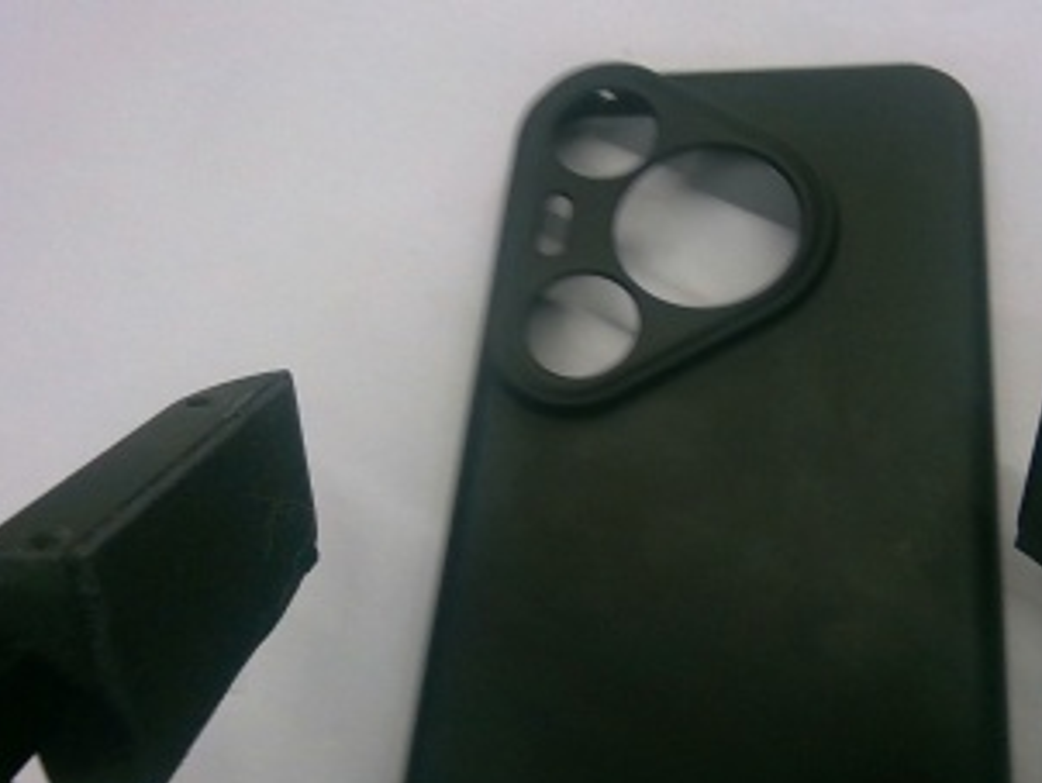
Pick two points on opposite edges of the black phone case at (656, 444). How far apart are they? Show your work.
Physical size ≈ 7.5 cm
Edges: (467, 444), (991, 444)
Size in the image = 991 - 467 = 524 px
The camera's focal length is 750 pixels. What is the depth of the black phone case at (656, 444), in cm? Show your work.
Depth = focal length × physical size / size in the image = 750 × 7.5 / 524 = 10.7 cm
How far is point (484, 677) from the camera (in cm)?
10.2
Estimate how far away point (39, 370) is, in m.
0.15
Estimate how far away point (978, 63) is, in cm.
13.1
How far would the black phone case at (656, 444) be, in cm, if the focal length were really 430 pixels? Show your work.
Depth = focal length × physical size / size in the image = 430 × 7.5 / 524 = 6.2 cm
